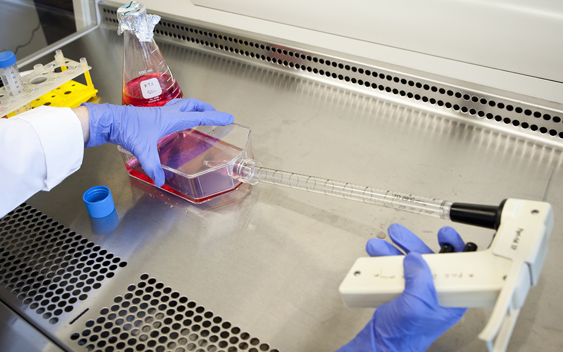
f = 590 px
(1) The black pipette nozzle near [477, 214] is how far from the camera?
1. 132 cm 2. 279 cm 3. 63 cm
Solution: 3. 63 cm
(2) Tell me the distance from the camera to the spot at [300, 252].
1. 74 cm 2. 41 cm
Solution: 1. 74 cm
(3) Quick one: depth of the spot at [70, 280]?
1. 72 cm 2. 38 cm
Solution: 1. 72 cm
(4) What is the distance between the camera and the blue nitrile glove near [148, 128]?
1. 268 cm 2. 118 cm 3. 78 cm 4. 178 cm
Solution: 3. 78 cm
